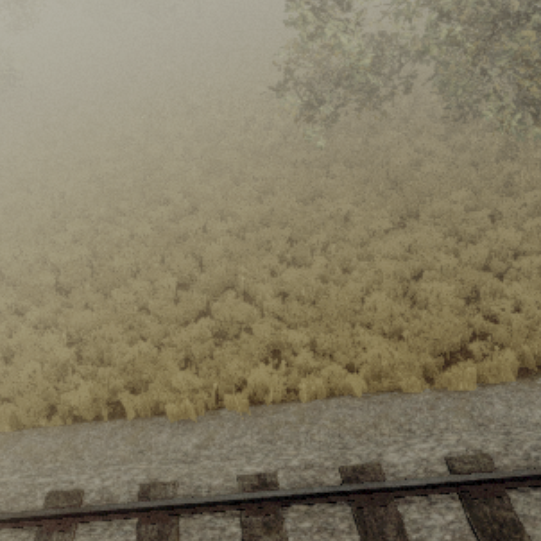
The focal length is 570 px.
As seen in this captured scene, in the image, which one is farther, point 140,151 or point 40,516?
point 140,151

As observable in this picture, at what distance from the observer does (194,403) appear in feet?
32.7

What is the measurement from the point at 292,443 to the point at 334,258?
17.9 feet

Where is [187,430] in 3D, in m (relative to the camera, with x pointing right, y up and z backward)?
(-1.36, -2.57, -8.99)

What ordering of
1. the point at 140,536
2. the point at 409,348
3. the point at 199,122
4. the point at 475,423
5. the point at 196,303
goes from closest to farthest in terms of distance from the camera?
the point at 140,536 < the point at 475,423 < the point at 409,348 < the point at 196,303 < the point at 199,122

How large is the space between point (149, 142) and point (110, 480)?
633 inches

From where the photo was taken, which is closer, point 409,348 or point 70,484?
point 70,484

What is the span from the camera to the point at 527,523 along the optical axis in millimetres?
7322

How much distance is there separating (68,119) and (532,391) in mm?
22137

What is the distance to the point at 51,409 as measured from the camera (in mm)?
10287

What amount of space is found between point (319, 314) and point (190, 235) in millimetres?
5064

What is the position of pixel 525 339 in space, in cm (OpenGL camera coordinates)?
(408, -117, -1038)

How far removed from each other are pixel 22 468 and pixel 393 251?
29.4ft

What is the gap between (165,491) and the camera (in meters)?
7.75

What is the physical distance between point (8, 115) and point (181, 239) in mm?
17943

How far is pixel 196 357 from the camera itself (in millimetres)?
11020

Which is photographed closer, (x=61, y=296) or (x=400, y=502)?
(x=400, y=502)

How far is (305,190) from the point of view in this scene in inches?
644

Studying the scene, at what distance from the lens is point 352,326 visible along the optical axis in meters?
11.7

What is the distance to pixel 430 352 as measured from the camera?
1079 centimetres

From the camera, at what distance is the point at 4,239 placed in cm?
1603

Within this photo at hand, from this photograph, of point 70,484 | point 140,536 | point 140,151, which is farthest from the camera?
point 140,151

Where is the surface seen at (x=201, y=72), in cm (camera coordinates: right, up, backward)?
(-372, 1014, -2974)
